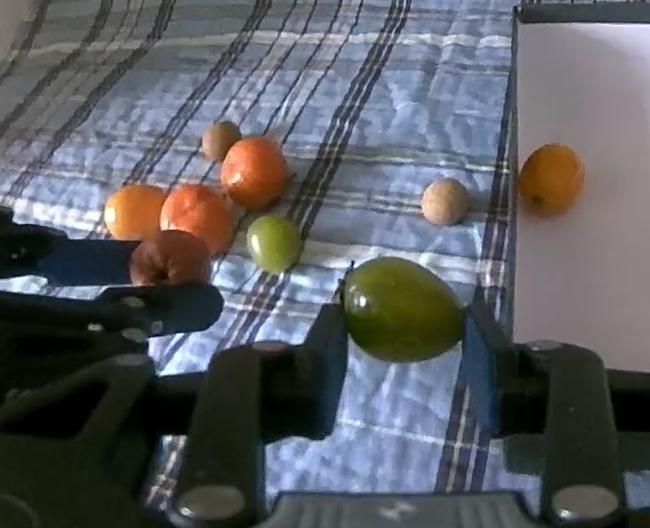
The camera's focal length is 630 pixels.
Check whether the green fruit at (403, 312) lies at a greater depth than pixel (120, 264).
no
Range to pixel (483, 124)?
approximately 369 millimetres
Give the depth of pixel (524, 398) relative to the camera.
approximately 93 millimetres
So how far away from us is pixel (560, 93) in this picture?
approximately 363 millimetres
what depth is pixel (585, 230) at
approximately 287 millimetres
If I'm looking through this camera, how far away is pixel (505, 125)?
approximately 364 millimetres
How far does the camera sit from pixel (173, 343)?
approximately 294 millimetres
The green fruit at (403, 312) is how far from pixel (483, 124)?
approximately 257 millimetres
